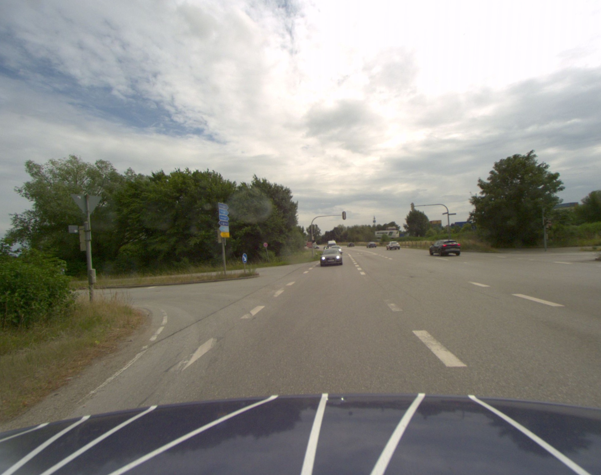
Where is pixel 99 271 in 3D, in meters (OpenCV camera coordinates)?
(-22.22, 3.93, 34.11)

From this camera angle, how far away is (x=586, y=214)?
59.0 meters

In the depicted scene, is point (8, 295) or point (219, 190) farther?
point (219, 190)

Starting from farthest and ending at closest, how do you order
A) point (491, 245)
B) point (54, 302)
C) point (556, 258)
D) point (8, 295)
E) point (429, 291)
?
point (491, 245)
point (556, 258)
point (429, 291)
point (54, 302)
point (8, 295)

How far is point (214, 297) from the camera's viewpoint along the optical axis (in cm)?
1169

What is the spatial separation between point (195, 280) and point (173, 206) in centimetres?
2037

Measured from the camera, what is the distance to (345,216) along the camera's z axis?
118 ft

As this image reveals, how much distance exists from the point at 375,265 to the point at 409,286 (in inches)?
392

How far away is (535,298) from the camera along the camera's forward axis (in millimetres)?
6939

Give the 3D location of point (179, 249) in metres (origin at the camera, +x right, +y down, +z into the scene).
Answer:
(-11.86, 1.30, 29.81)

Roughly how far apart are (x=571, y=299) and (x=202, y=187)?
3044 cm

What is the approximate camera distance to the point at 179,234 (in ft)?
102

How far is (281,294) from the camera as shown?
10896 millimetres

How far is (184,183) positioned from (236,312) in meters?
28.9

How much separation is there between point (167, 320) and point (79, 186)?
3422 centimetres

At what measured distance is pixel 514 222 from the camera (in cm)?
2720

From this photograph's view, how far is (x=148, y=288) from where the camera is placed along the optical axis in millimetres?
18603

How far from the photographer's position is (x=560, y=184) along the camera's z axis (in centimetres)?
2706

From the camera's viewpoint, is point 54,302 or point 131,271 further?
point 131,271

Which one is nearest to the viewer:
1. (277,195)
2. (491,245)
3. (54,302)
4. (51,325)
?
(51,325)

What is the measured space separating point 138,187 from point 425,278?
3130 cm

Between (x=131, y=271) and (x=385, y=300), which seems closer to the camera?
(x=385, y=300)

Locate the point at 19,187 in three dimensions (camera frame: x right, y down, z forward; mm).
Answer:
(-29721, -5198, 33727)
